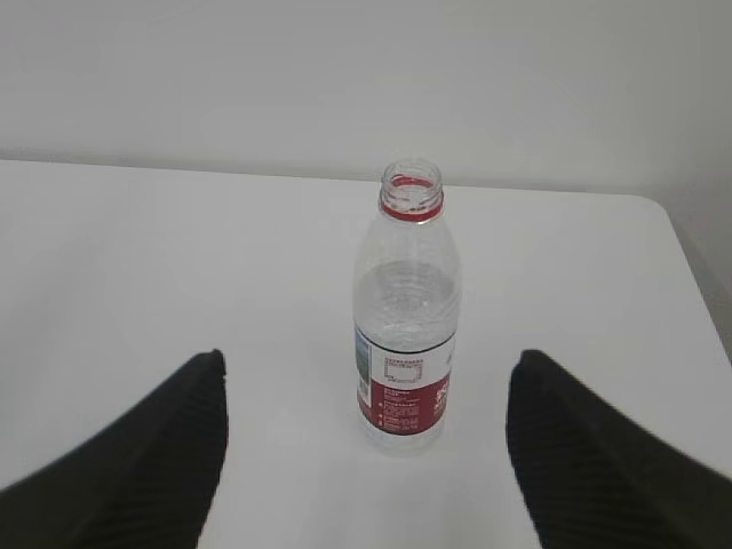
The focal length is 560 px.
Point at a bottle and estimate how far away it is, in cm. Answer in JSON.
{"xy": [406, 316], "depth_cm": 30.1}
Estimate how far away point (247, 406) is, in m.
0.426
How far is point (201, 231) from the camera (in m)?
0.572
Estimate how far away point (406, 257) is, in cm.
28.9
